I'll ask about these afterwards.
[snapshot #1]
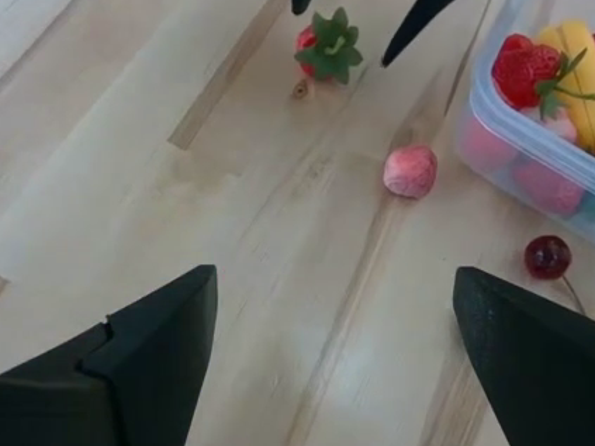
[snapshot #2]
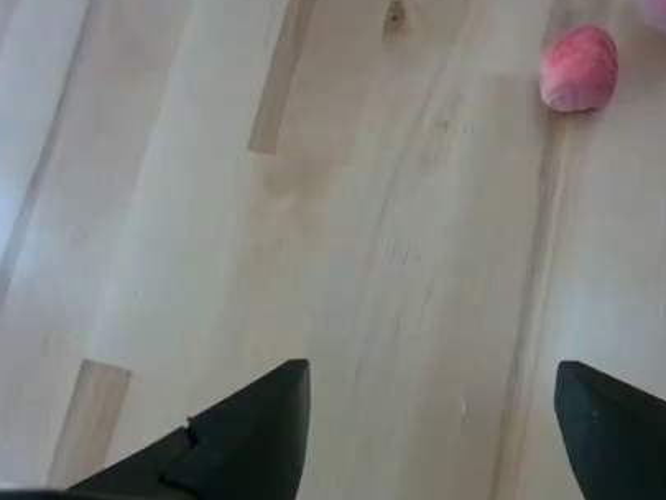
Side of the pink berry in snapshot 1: right.
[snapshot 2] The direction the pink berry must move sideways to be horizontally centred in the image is left.
